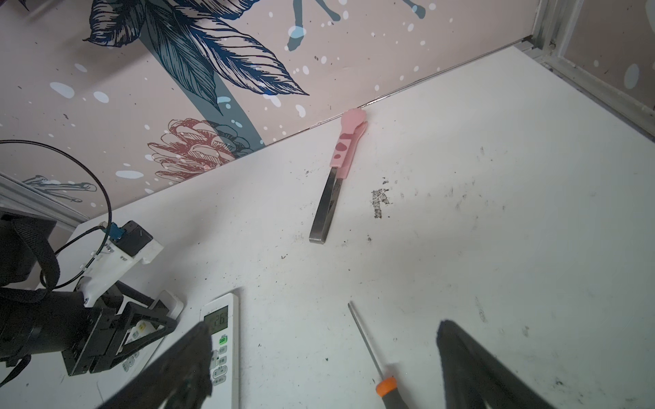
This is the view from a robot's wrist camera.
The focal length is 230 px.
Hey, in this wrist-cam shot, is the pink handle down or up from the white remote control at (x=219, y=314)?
up

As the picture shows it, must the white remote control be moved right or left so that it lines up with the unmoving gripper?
right

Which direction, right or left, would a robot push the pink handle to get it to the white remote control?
left

